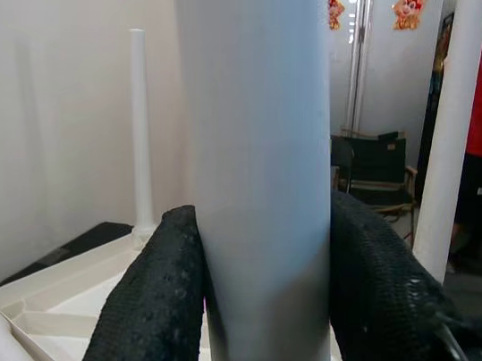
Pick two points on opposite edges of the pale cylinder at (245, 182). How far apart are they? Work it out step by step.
Actual span: about 2.8 cm
Opposite edges: (193, 183), (328, 181)
Apparent span = sqrt((328 - 193)^2 + (183 - 181)^2) = 135 px
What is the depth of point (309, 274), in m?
0.075
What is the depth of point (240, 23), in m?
0.065
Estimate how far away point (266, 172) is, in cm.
6.9
